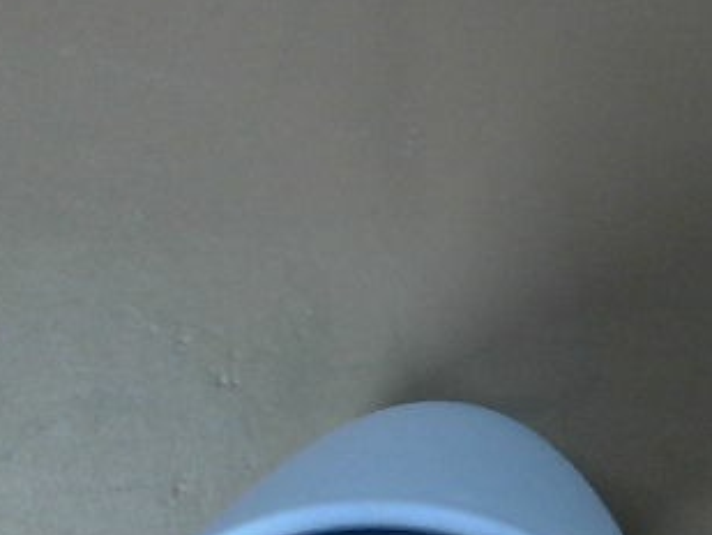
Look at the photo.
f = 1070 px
Measured in 3D, the distance from point column 367, row 98 to point column 26, row 397 is 3.7in.
Looking at point column 26, row 397 and point column 489, row 466, the one further back is point column 26, row 397.
Going straight from point column 270, row 77 to point column 376, row 423 covers 2.8in.
The depth of point column 376, row 423 is 7.7in.
Of point column 367, row 98 and point column 379, row 510, nearest the camera position is point column 379, row 510.
